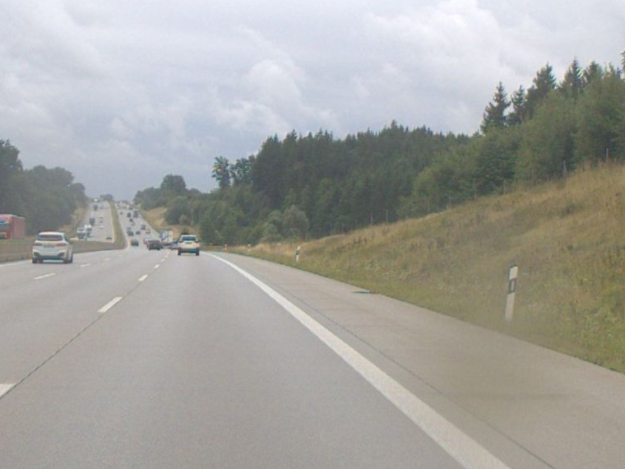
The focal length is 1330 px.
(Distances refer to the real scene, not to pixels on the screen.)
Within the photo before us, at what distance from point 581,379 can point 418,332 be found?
7.03 meters

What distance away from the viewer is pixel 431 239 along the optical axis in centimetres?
6603

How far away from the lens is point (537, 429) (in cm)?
1088

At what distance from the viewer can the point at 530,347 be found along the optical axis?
18.9 metres

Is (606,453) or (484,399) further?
(484,399)

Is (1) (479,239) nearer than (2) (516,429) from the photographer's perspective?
No

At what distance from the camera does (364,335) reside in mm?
20550

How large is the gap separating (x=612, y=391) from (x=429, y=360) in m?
3.28

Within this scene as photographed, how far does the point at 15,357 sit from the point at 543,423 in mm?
7495

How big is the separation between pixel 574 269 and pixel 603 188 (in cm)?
1817

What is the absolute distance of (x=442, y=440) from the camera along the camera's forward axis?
1010 centimetres

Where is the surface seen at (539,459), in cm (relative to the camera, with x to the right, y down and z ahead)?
(157, 148, 931)

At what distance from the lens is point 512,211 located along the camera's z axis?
2418 inches

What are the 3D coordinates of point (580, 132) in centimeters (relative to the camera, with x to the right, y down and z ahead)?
(1589, -579, 8003)

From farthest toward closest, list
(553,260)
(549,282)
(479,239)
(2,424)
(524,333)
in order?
1. (479,239)
2. (553,260)
3. (549,282)
4. (524,333)
5. (2,424)

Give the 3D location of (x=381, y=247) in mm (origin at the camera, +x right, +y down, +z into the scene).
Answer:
(3800, 696, 74260)

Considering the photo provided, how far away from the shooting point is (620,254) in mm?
33481

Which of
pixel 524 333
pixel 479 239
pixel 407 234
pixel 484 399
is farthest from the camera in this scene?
pixel 407 234

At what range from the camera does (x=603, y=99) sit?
256ft

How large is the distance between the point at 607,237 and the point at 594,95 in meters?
40.6

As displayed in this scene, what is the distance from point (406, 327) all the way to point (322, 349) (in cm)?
477

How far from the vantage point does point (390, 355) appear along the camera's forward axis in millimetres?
17310

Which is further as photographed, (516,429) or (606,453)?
(516,429)
